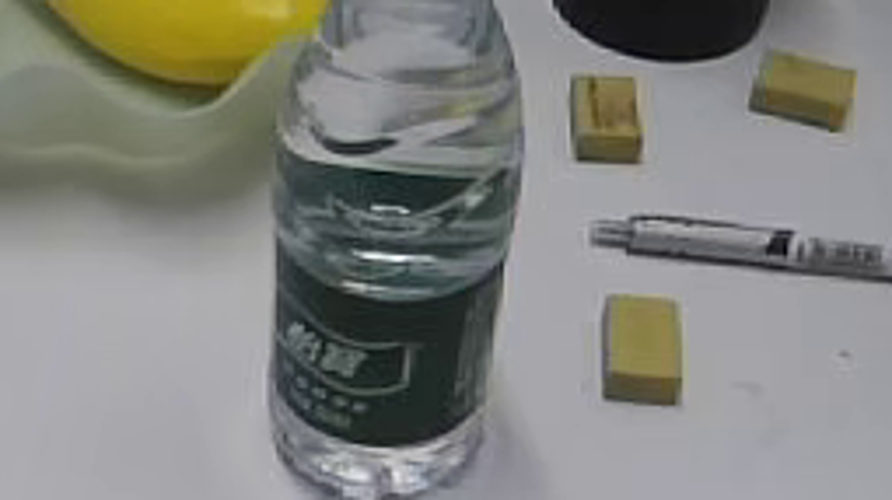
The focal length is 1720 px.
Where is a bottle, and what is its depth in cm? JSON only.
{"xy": [397, 222], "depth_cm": 38.5}
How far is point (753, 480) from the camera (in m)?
0.470
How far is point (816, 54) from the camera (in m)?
0.608
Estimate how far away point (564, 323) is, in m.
0.507
